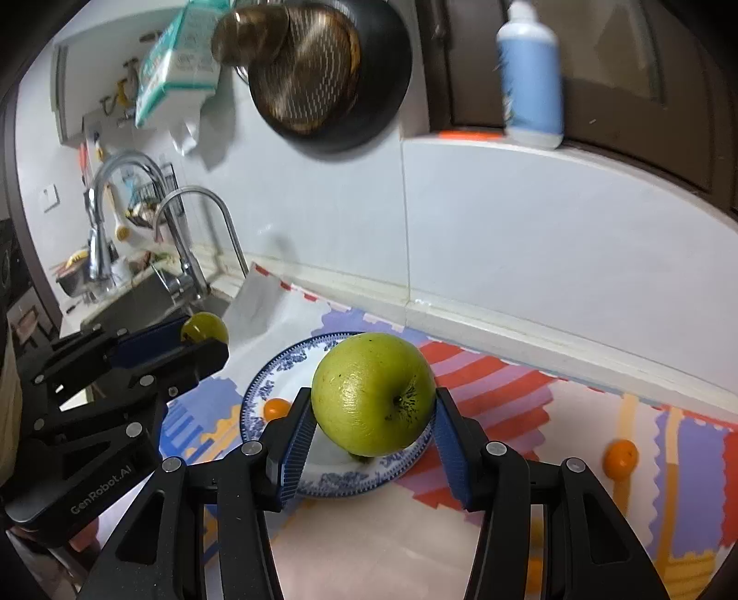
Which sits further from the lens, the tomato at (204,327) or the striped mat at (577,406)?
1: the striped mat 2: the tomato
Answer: 1
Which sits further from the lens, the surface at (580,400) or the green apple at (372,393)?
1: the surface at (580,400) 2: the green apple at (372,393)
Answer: 1
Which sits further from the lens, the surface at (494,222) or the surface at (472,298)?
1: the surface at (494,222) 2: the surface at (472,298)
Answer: 2
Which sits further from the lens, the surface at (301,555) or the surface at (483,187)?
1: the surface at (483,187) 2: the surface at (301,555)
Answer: 1
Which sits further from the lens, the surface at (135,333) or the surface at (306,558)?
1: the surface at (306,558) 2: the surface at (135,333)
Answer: 1
